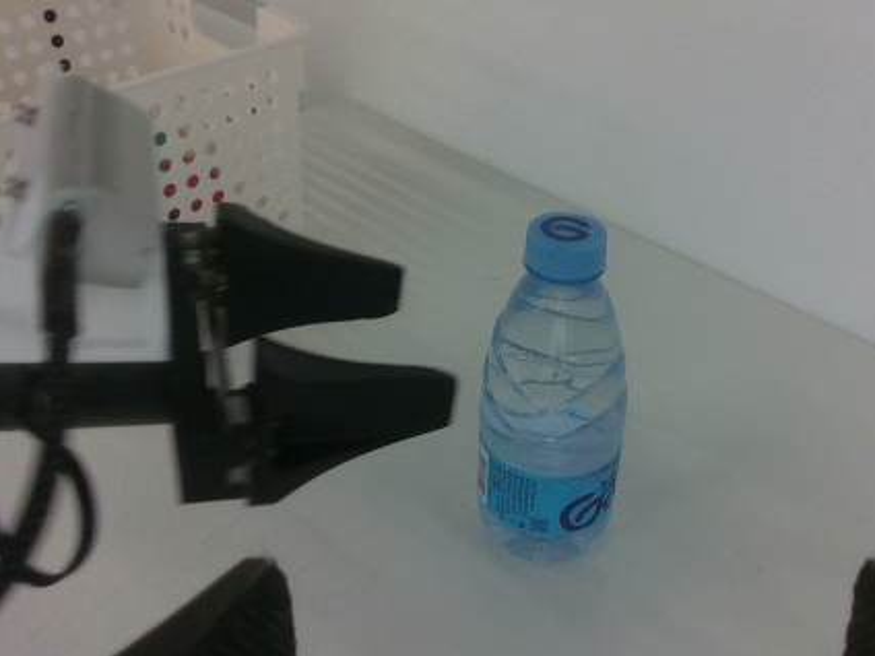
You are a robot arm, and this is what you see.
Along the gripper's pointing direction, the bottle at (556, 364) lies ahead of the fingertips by 9.7 inches.
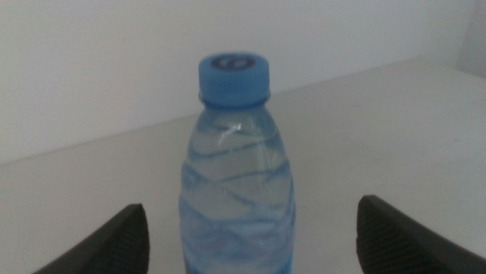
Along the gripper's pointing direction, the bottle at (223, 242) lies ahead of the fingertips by 5.0 inches.
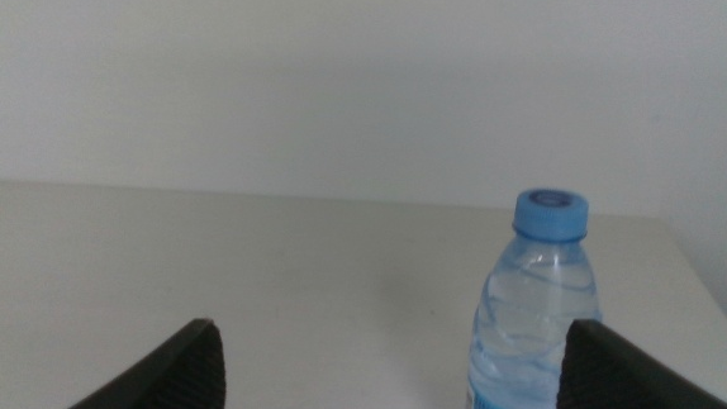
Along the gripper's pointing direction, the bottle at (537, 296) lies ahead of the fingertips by 4.7 inches.
